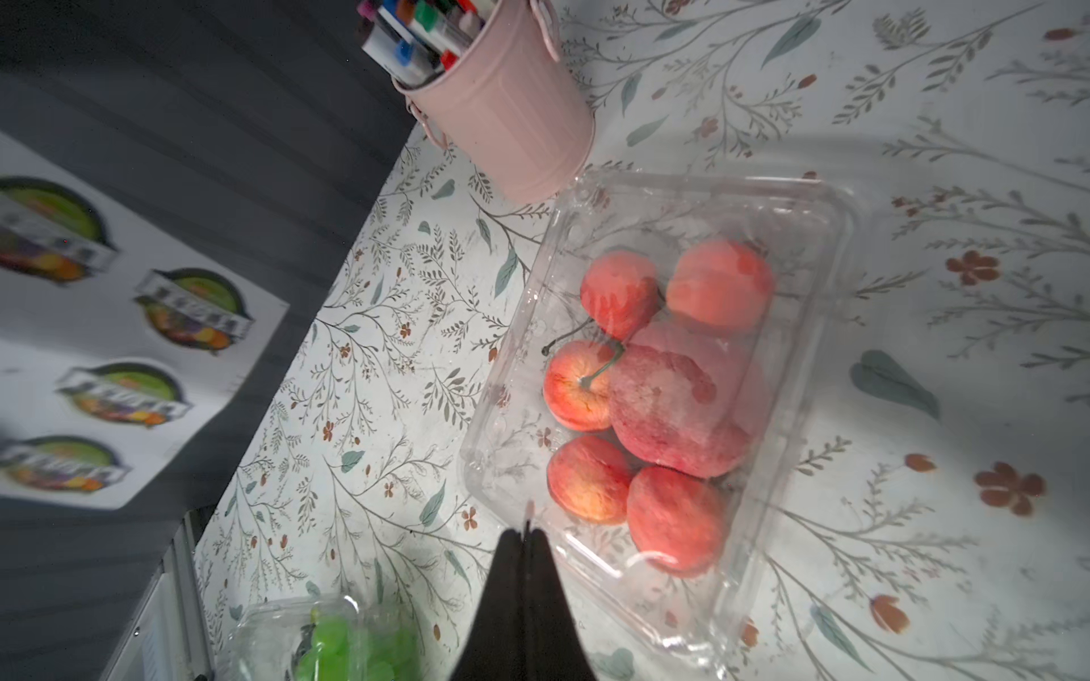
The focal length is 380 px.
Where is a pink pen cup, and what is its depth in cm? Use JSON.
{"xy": [505, 103], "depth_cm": 22.7}
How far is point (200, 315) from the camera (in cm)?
42.6
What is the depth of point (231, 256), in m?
0.426
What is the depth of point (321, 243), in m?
0.485
